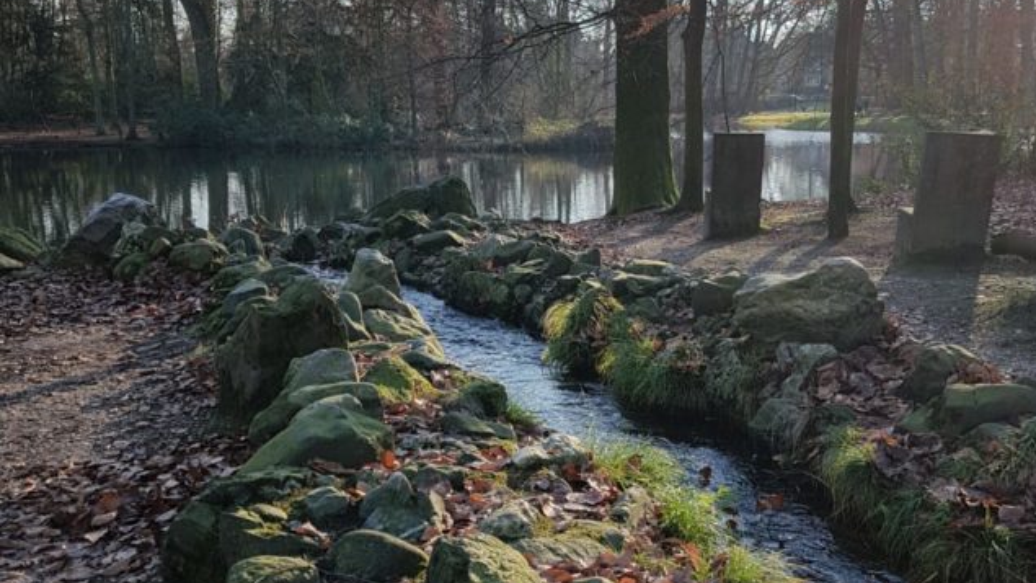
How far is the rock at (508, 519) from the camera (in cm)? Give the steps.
Opposite edges: (478, 523), (538, 523)
Real size ≈ 29.0 cm
Apparent size = 538 - 478 = 60 px
Focal length ≈ 1010 px
Depth = focal length · real size / apparent size = 1010 · 29.0 / 60 = 488.2 cm
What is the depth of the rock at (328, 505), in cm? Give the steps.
Opposite edges: (300, 508), (356, 508)
Real size ≈ 27.5 cm
Apparent size = 356 - 300 = 56 px
Depth = focal length · real size / apparent size = 1010 · 27.5 / 56 = 496.0 cm
